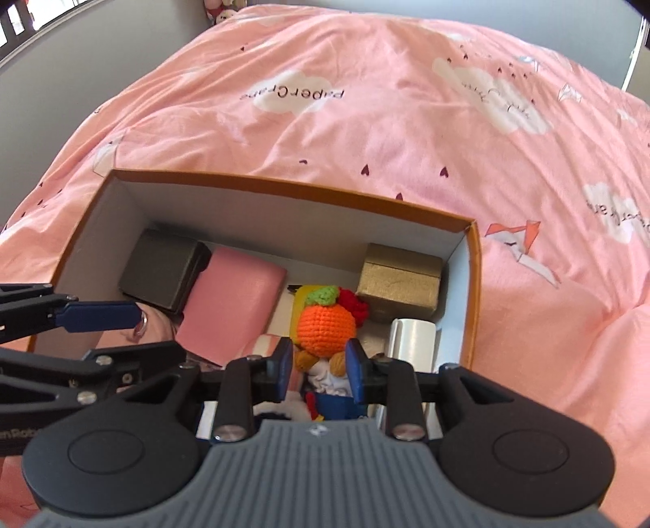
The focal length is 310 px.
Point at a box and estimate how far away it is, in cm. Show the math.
Location: (400, 281)
Edges: (360, 279), (438, 295)
Span in the image = √((438 − 360)² + (295 − 279)²) = 80 px
Physical span ≈ 5.7 cm
Depth = focal length × physical span ÷ span in the image = 310 × 5.7 ÷ 80 = 22.1 cm
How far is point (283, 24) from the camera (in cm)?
67.8
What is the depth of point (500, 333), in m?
0.195
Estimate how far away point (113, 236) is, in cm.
24.3
